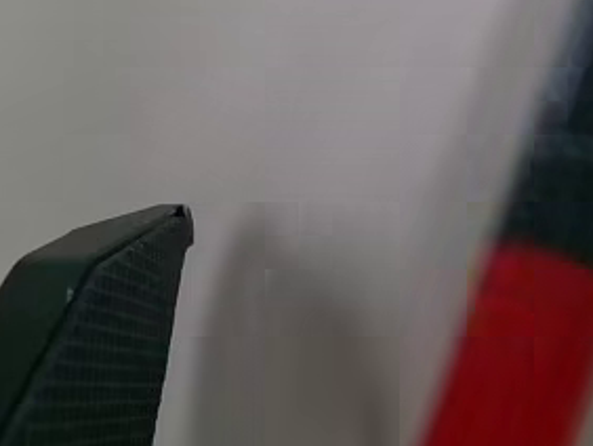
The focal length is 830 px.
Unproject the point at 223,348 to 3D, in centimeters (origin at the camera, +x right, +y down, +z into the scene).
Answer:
(-1.0, 1.7, 11.7)

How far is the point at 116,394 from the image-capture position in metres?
0.08

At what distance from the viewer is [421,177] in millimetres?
124

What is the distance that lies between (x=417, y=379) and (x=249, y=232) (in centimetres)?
3.2

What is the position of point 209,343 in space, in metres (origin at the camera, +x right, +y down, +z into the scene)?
(-0.012, 0.016, 0.117)

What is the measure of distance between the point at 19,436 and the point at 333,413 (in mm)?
56

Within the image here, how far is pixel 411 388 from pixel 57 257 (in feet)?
0.18

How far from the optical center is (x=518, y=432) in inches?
3.81

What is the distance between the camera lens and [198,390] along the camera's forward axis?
0.12 meters

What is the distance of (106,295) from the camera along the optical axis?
0.256ft

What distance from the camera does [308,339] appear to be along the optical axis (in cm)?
11.6

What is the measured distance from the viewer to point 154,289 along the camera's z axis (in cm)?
9.2

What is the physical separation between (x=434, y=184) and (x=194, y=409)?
1.83 inches

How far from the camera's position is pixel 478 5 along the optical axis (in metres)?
0.13

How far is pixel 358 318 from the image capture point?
0.12m

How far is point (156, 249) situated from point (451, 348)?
0.04 meters

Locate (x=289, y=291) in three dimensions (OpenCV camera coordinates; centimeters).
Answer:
(-0.1, 1.0, 11.9)
